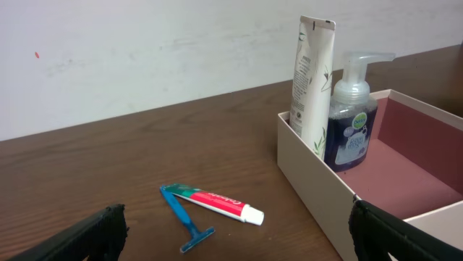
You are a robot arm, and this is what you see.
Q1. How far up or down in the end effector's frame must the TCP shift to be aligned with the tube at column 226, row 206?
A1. The TCP, moving up or down in the gripper's own frame to center on the tube at column 226, row 206, needs to go 0.140 m down.

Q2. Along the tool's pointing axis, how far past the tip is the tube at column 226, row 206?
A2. In the gripper's forward direction, the gap from the tips to the tube at column 226, row 206 measures 0.150 m.

